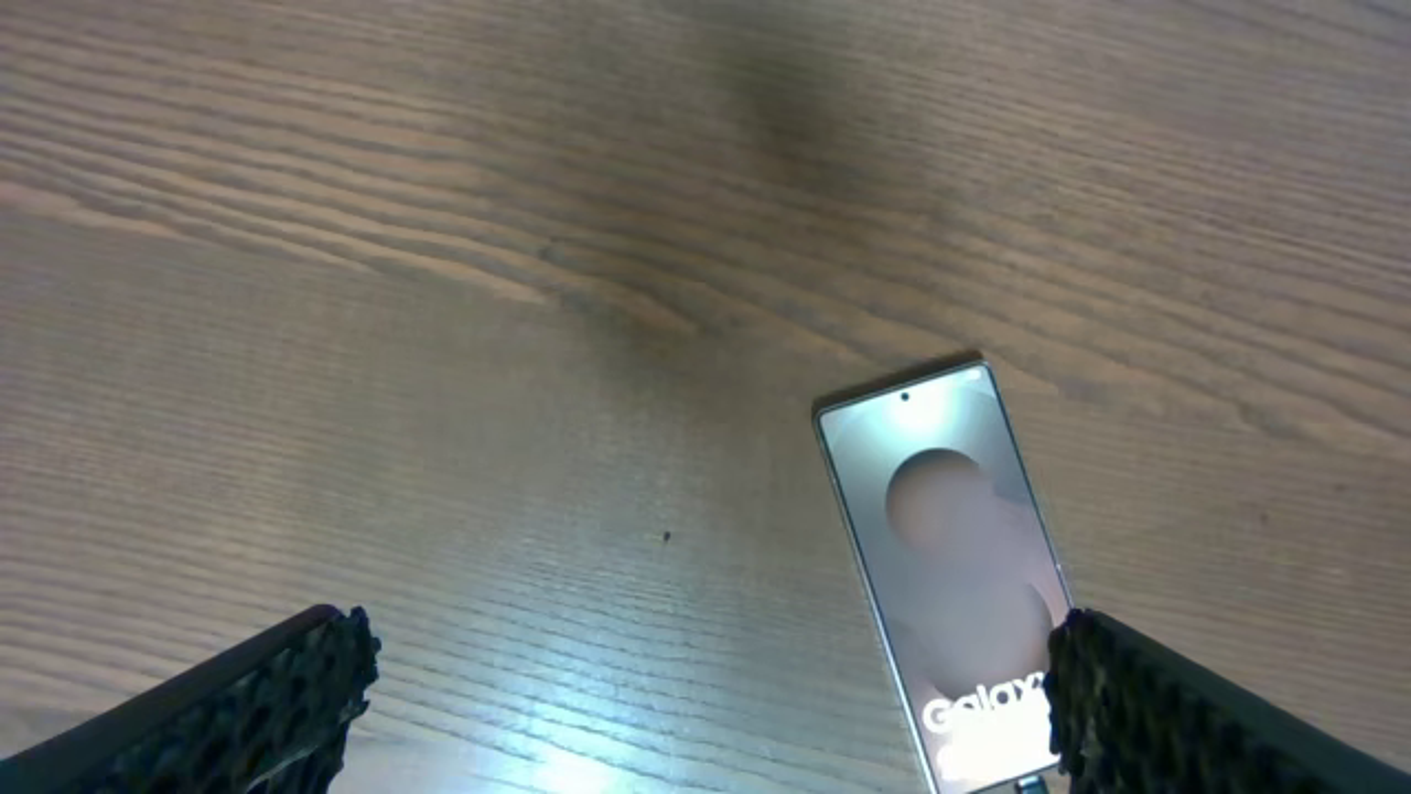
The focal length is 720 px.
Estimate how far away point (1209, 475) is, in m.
0.303
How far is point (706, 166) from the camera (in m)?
0.308
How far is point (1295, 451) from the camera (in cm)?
30.7
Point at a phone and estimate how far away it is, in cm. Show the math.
Location: (957, 561)
Opposite edges: (874, 607), (1052, 549)
Size in pixels = sqrt((1052 - 874)^2 + (607 - 549)^2) = 187 px
Actual size ≈ 7.6 cm
Depth = focal length * actual size / size in pixels = 720 * 7.6 / 187 = 29.3 cm
